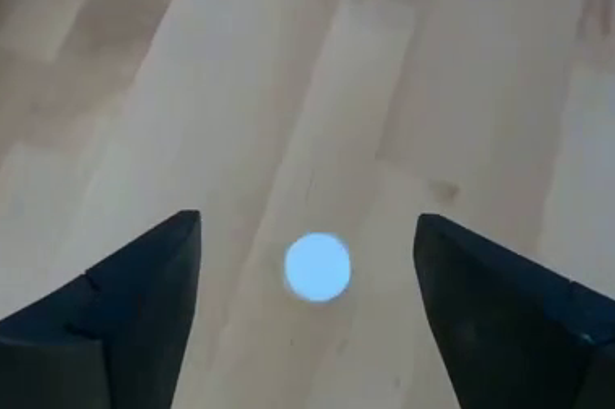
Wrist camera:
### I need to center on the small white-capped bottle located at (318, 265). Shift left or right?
Right, that's it.

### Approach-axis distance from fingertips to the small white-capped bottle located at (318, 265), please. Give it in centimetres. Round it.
About 13 centimetres along the axis.

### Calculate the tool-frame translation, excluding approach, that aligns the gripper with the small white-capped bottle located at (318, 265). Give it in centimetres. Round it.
It's 2 centimetres to the right and 9 centimetres down in the gripper's frame.

